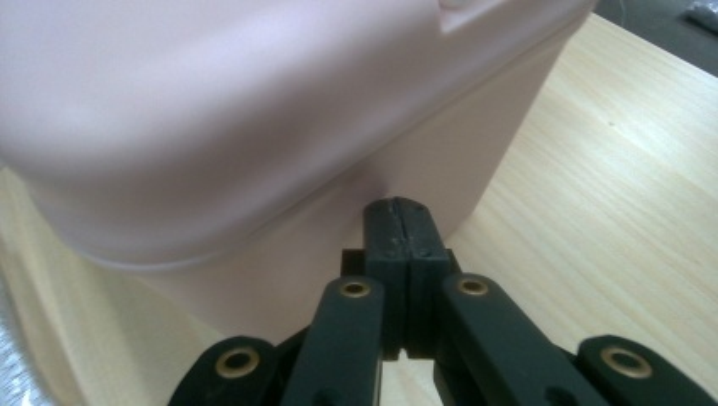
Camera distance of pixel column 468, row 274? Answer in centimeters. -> 7.5 centimeters
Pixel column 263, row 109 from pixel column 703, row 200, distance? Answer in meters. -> 0.281 meters
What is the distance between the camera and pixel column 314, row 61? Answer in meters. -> 0.068 meters
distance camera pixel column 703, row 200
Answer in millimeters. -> 225 millimeters
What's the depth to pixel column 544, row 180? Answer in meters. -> 0.231 meters
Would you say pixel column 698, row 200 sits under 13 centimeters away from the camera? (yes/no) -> No
